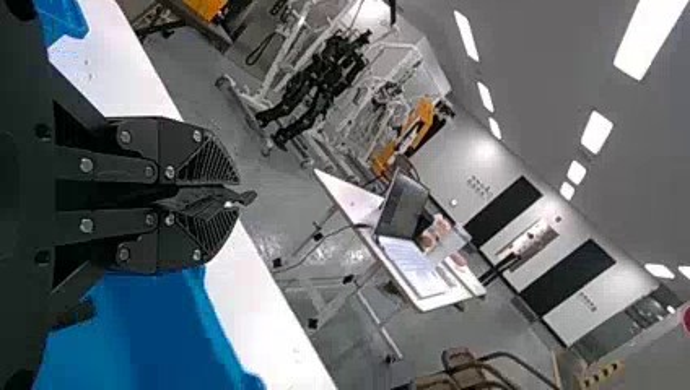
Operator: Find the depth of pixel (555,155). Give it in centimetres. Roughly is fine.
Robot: About 653 cm
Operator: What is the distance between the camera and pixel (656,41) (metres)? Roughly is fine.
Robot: About 2.48 m
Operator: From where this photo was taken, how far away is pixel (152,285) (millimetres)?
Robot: About 270 mm
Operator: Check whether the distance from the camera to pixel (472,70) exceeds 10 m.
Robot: No
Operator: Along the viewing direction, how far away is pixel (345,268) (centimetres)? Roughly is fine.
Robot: About 277 cm
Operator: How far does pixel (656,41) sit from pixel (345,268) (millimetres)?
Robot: About 2775 mm
